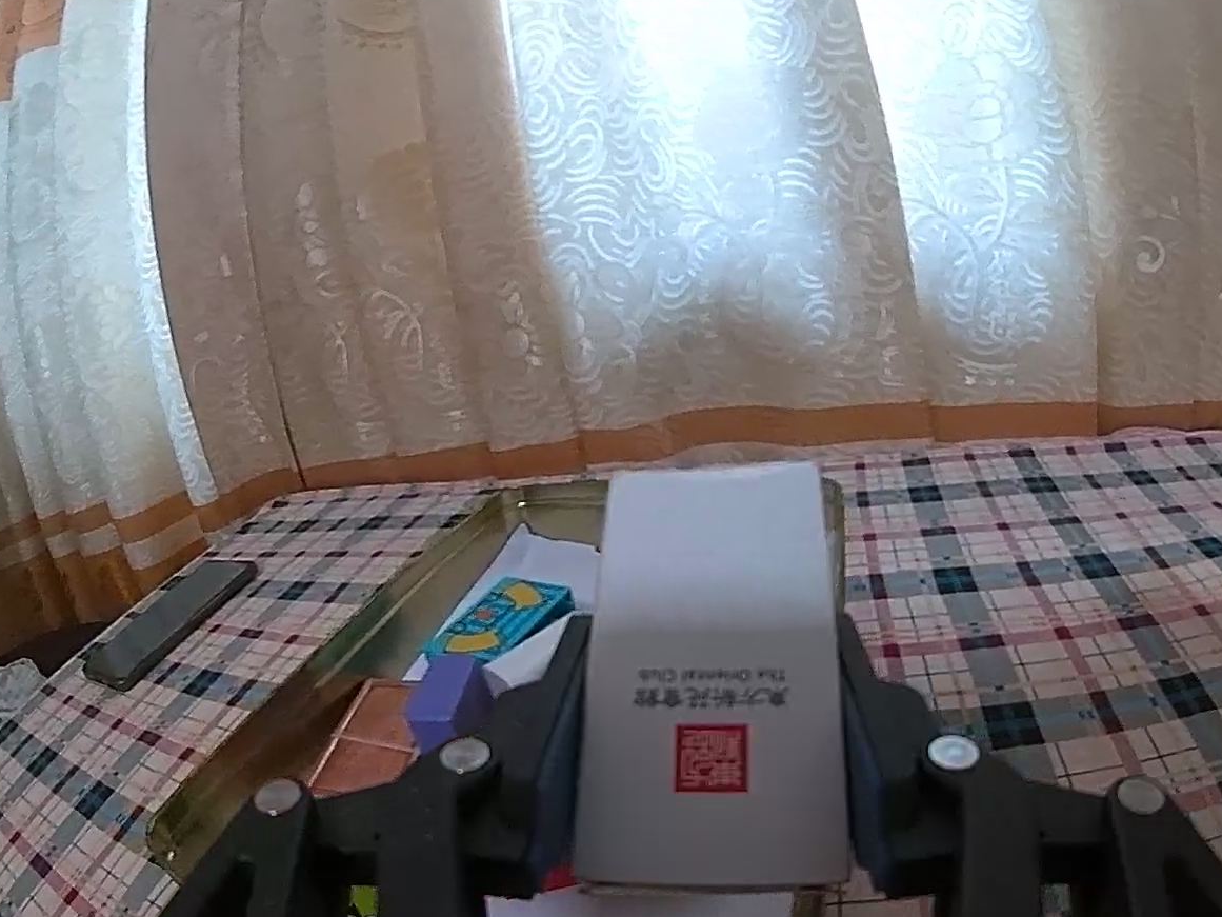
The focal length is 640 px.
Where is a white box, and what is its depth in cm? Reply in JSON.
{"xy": [712, 754], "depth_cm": 8.8}
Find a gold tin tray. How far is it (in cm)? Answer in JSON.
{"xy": [279, 740], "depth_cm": 18.7}
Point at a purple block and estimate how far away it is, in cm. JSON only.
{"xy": [448, 702], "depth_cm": 19.9}
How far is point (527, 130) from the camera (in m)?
0.404
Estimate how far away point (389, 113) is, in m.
0.412
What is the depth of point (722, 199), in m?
0.456
